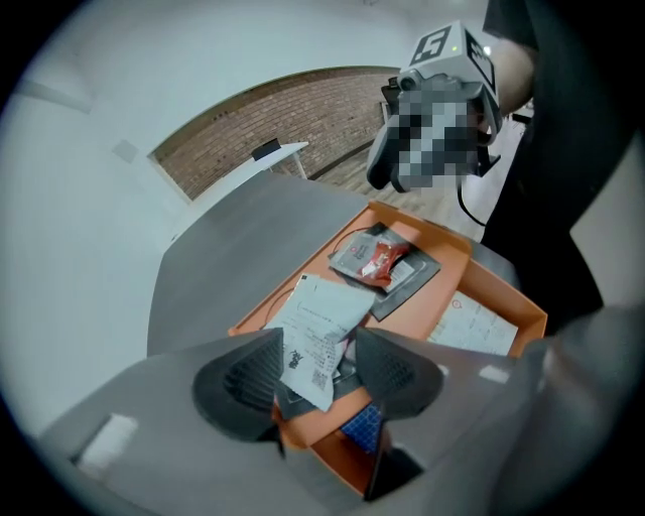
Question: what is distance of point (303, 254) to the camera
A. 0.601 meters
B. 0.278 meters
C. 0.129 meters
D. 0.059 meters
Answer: B

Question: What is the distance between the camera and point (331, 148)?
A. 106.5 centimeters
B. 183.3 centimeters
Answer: B

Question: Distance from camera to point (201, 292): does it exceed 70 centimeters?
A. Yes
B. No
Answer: B

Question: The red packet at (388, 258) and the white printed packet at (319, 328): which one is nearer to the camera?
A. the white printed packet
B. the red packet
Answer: A

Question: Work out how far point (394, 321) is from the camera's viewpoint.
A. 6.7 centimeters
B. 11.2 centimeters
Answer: B

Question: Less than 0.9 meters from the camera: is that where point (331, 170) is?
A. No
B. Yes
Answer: A

